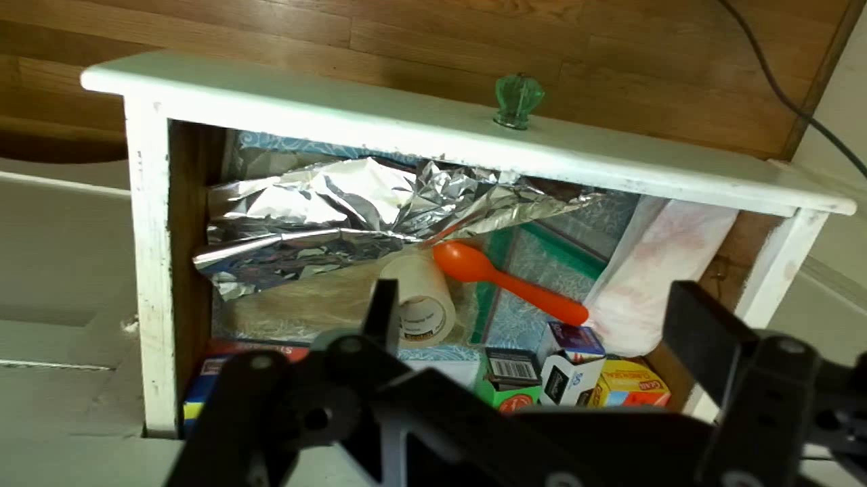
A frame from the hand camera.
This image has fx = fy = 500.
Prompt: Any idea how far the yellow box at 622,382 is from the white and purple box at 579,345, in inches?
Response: They're about 2.0 inches apart.

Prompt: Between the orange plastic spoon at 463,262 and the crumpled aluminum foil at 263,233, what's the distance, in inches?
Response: Best guess: 6.1 inches.

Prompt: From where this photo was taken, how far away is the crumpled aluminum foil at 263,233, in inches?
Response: Somewhere near 14.0 inches.

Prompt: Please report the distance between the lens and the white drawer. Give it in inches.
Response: The white drawer sits about 10.3 inches away.

